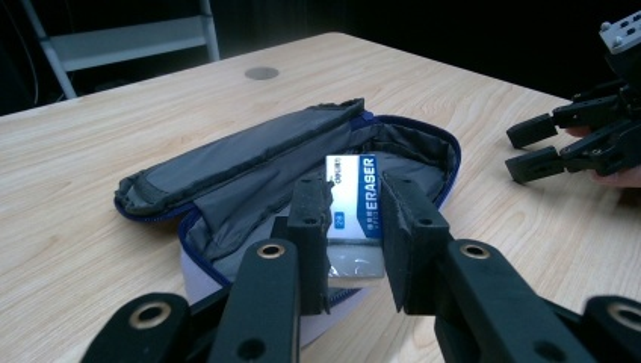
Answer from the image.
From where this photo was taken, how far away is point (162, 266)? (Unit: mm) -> 217
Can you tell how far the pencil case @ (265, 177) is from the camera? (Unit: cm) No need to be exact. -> 25
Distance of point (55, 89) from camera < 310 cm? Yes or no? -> Yes
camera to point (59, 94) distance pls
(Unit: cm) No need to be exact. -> 160
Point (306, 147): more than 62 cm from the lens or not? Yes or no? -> No
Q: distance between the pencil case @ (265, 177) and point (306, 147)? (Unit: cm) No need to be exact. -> 4
